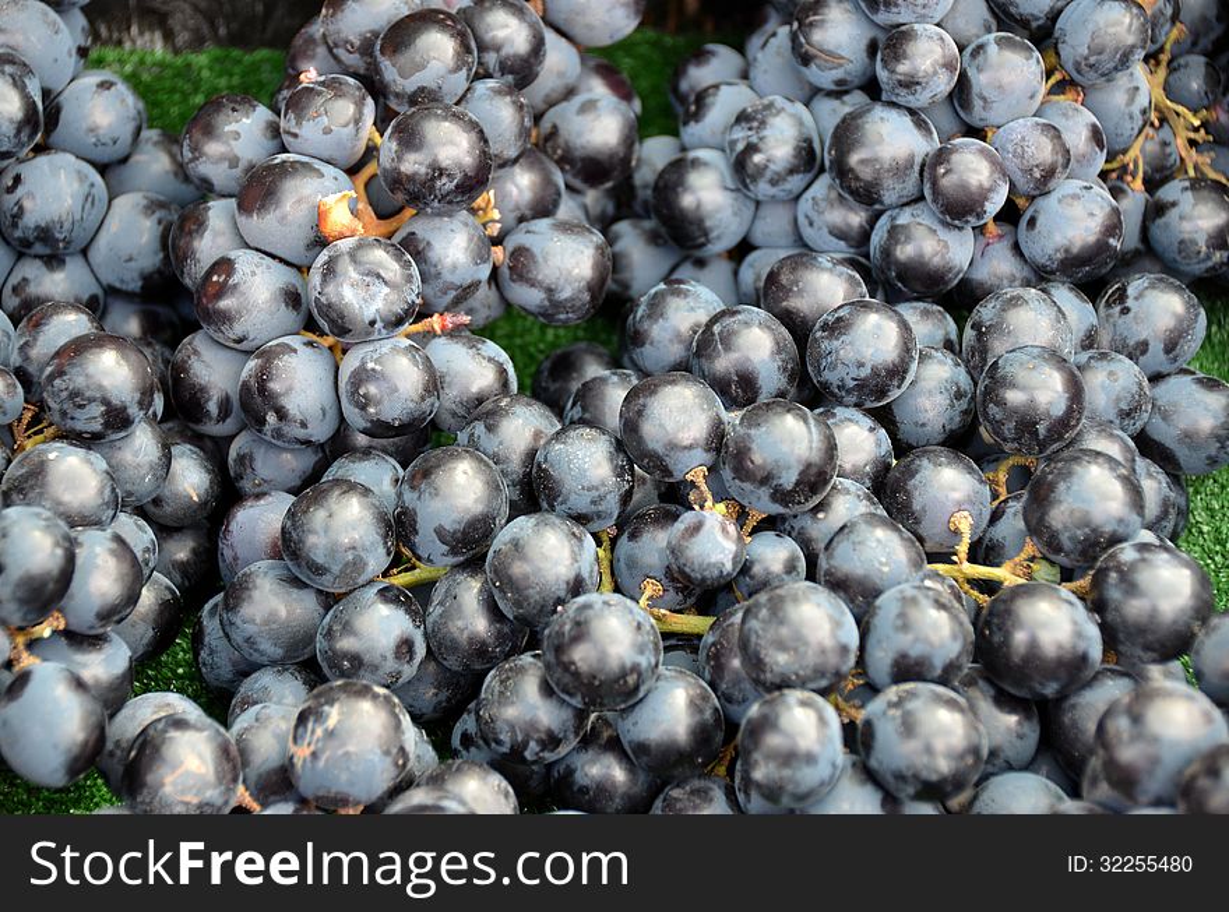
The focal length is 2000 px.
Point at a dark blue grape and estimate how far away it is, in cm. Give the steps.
Position in the image: (348, 745)
Endpoints: (314, 802), (381, 687)
Size in pixels = sqrt((381 - 314)^2 + (802 - 687)^2) = 133 px
Actual size: about 2.2 cm
Depth = focal length * actual size / size in pixels = 2000 * 2.2 / 133 = 33.1 cm
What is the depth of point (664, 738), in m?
0.340
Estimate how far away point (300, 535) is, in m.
0.359
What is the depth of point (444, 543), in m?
0.359
